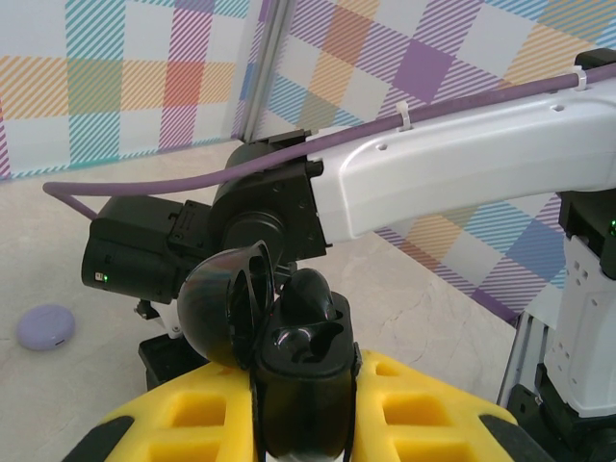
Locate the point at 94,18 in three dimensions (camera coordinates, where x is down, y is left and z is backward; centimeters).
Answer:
(-31.2, 30.4, -54.7)

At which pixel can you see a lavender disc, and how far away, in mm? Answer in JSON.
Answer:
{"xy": [44, 326], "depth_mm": 374}

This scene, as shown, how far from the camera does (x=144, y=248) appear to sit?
0.244 m

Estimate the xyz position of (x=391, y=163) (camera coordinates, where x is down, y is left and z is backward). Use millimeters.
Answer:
(-38, -48, -206)

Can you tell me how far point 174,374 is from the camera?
29.4 cm

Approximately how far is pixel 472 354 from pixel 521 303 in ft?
0.739

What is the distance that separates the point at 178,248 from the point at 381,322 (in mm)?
402

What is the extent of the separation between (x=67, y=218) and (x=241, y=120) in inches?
20.35

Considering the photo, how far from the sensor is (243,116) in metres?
0.933

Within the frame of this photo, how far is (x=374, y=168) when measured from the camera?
0.207 meters

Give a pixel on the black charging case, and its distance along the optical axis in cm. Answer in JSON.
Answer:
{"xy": [306, 370], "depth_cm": 6.7}

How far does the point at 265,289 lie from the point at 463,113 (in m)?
0.176

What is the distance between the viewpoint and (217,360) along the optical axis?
0.233ft

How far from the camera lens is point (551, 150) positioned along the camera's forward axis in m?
0.203

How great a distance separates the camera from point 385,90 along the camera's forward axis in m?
0.751

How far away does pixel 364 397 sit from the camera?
0.212 ft

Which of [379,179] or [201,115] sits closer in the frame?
[379,179]

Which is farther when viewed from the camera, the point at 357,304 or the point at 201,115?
the point at 201,115

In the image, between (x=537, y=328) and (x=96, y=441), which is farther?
(x=537, y=328)
